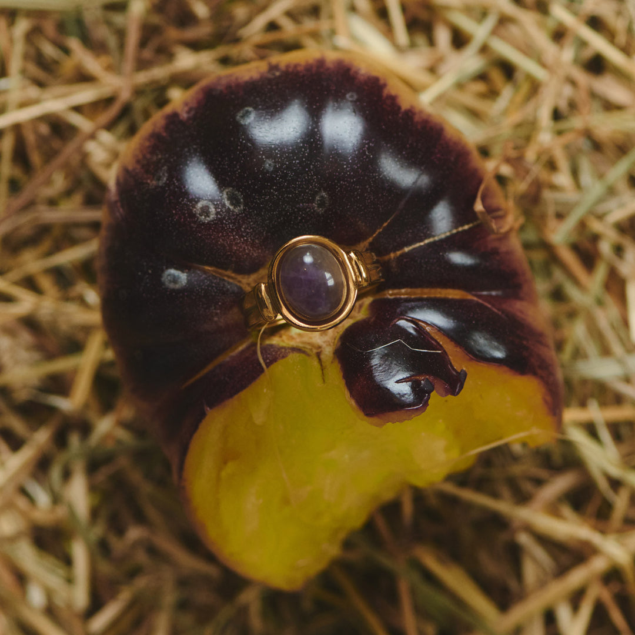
The purple gemstone width? Roughly is fine.
1 cm
how long is the gold ring actually, not in the image
Roughly is fine.
2 cm
Calculate the distance from the dark purple vegetable at pixel 393,331 to the purple gemstone at pixel 311,282. Roughly is fine.
2 cm
how wide is the dark purple vegetable, more than 10 cm?
no
